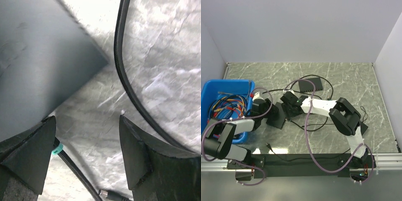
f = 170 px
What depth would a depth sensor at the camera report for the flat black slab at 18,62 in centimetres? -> approximately 11.9 cm
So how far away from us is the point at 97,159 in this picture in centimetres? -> approximately 17.1 cm
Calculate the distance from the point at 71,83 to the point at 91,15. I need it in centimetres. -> approximately 5.2 cm
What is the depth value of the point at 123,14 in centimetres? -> approximately 11.8 cm
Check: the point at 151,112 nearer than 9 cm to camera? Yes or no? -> no
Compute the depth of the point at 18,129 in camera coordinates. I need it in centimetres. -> approximately 13.8 cm
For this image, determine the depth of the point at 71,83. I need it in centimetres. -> approximately 13.1 cm
